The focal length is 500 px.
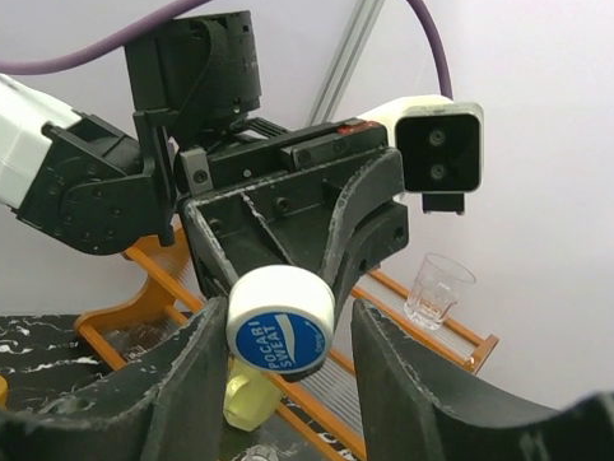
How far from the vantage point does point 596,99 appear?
24.39 inches

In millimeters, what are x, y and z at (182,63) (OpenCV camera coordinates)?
(-62, -83, 248)

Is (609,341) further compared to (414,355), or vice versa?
(609,341)

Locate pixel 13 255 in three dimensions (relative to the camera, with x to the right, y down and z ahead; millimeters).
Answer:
(-453, 38, 753)

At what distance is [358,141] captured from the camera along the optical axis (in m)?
0.23

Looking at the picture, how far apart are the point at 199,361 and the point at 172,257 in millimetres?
739

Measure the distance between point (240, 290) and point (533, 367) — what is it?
24.62 inches

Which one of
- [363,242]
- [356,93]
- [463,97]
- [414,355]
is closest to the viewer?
[414,355]

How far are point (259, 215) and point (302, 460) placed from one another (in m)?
0.61

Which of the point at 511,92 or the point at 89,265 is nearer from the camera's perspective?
the point at 511,92

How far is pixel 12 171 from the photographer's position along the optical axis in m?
0.26

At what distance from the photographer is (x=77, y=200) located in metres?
0.27

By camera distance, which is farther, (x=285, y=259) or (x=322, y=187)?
(x=322, y=187)

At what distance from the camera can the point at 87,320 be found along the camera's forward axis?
0.74m

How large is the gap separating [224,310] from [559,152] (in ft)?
2.07

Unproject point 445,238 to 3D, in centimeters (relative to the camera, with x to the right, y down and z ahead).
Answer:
(20.8, 1.3, 75.6)

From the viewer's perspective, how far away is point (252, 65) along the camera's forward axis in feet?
0.87

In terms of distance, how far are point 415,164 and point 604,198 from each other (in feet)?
1.51

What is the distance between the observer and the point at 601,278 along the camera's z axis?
1.972 ft

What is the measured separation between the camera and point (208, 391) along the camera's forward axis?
4.19 inches

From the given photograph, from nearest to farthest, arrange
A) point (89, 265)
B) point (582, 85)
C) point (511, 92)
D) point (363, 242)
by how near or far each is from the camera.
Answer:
point (363, 242) → point (582, 85) → point (511, 92) → point (89, 265)

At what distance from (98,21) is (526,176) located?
0.61m

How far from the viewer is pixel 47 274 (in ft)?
2.63
